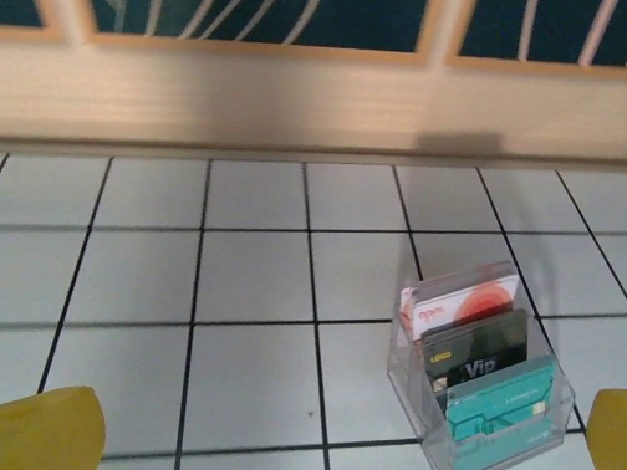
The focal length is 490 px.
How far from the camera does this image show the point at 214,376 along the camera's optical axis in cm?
37.1

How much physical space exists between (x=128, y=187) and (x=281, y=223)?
0.155m

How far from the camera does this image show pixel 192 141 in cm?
55.2

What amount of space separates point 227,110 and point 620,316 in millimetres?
436

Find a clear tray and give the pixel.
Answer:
(477,387)

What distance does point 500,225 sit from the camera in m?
0.499

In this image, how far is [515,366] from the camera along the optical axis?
33.5 cm

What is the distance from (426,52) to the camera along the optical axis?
49.1 centimetres

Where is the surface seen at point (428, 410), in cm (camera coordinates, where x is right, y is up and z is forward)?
(7.8, -11.9, 32.8)

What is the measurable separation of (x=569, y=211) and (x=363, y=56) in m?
0.277

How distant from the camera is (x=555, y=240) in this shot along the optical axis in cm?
49.2

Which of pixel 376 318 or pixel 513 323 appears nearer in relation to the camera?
pixel 513 323

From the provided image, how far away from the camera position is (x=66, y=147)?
20.52 inches

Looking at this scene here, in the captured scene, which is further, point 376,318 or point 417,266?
point 417,266

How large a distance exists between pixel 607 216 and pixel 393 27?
30.8 centimetres

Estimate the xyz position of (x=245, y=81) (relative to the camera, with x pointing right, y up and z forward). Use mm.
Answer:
(-69, 156, 503)

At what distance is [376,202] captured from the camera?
0.506m

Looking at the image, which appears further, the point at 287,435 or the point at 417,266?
the point at 417,266
